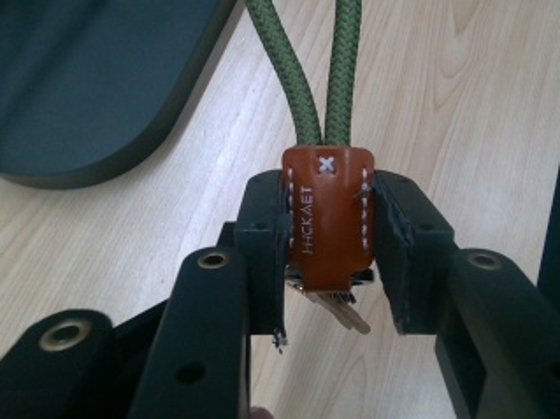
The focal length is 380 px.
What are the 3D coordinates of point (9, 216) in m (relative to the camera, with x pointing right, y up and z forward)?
(-0.163, -0.004, 0.240)

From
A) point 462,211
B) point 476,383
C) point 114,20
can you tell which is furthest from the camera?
point 114,20

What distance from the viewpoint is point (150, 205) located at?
24.5 centimetres

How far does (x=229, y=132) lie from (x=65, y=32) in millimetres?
134

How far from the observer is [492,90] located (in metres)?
0.277

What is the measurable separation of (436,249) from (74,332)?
6.7 centimetres

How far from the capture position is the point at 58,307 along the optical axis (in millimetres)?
229

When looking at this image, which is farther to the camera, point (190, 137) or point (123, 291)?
point (190, 137)

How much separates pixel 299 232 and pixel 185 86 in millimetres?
187

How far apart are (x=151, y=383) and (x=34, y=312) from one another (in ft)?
0.722

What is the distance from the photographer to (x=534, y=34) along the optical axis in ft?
0.956

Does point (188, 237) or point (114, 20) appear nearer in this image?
point (188, 237)

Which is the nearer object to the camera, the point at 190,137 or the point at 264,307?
the point at 264,307

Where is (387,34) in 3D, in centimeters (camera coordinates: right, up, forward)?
(8.2, 13.4, 28.4)

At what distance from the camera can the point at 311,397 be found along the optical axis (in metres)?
0.223

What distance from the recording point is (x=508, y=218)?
0.254 m

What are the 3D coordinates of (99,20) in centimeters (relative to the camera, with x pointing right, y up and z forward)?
(-12.7, 13.4, 27.5)

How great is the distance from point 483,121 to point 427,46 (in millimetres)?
72

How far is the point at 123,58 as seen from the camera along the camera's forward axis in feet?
0.879

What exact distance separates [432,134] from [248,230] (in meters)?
0.228

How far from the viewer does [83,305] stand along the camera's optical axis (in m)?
0.230

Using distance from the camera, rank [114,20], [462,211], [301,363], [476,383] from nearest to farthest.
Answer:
[476,383] < [301,363] < [462,211] < [114,20]

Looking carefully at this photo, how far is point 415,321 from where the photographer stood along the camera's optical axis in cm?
8.1
